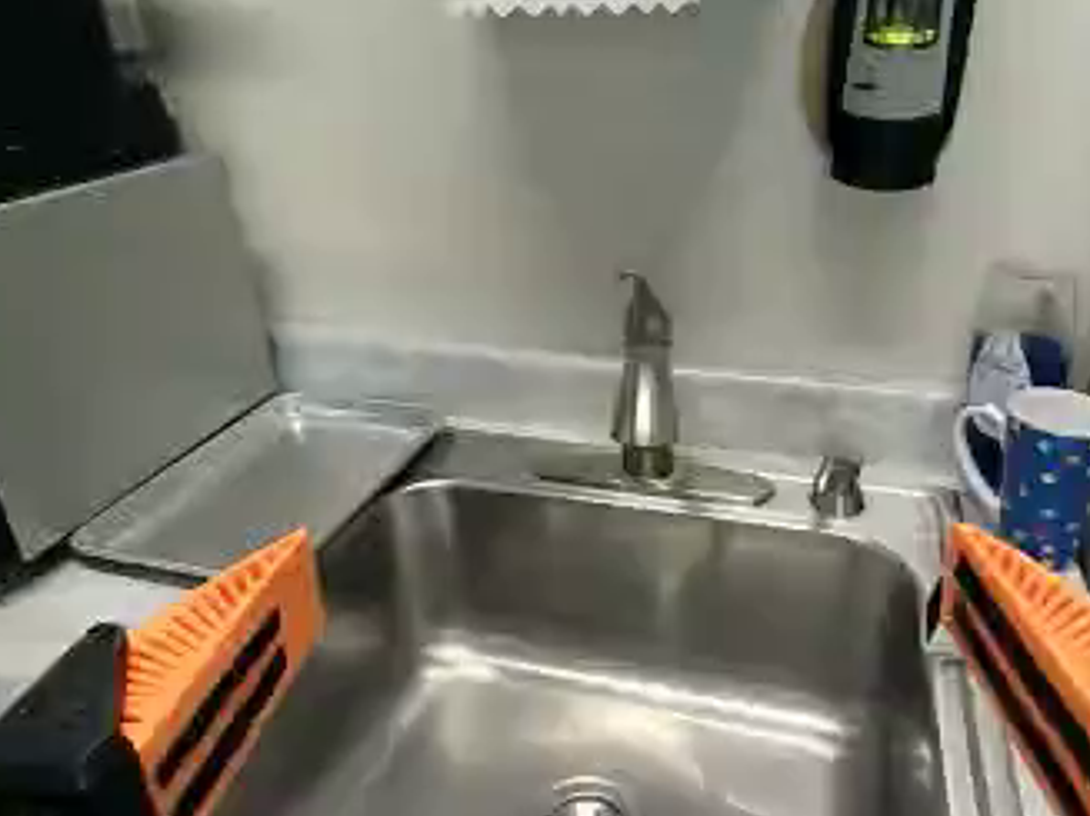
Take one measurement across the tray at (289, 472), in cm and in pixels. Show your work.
Physical size ~ 33.5 cm
Edges: (142, 571), (394, 403)
Size in pixels = sqrt((394 - 142)**2 + (571 - 403)**2) = 303 px
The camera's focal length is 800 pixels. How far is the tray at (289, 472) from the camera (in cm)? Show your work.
Depth = focal length * physical size / size in pixels = 800 * 33.5 / 303 = 88.4 cm
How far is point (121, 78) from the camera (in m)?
0.766
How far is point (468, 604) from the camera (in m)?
0.882
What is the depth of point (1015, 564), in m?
0.155
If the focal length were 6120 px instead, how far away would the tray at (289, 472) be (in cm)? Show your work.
Depth = focal length * physical size / size in pixels = 6120 * 33.5 / 303 = 676.6 cm
